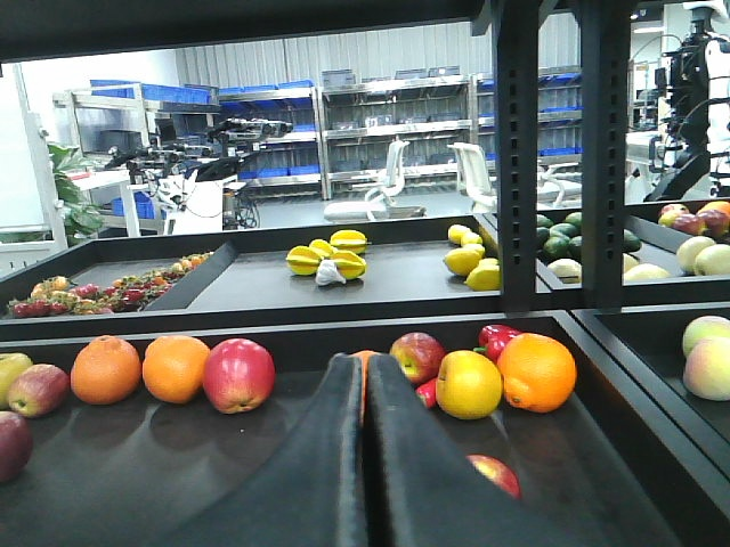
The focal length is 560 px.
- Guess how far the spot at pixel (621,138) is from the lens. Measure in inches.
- About 30.8 in.
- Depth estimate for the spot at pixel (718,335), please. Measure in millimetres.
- About 743 mm.
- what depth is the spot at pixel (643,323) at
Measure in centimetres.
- About 82.3 cm.
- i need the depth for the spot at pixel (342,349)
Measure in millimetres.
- About 861 mm.
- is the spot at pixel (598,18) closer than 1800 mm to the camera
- Yep.
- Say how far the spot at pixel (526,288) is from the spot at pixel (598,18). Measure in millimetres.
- About 384 mm.
